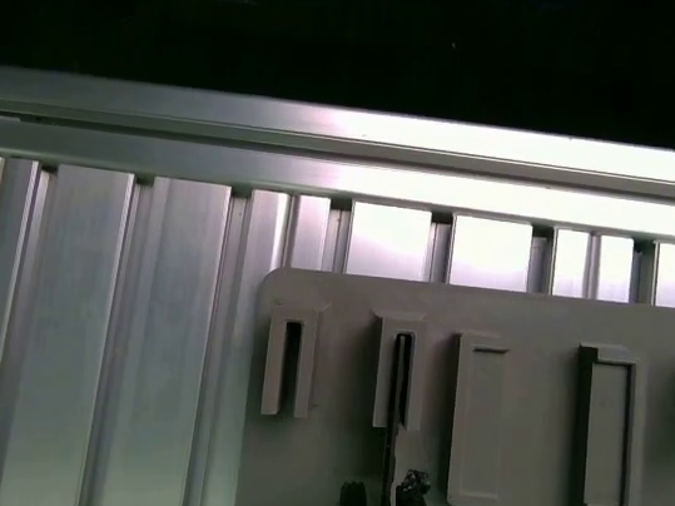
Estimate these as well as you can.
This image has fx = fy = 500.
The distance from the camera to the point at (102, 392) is 184mm.
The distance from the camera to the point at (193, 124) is 192mm.
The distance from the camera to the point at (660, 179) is 194mm.
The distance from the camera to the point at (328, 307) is 182mm.
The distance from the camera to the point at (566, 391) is 180mm.
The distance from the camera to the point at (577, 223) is 193mm.
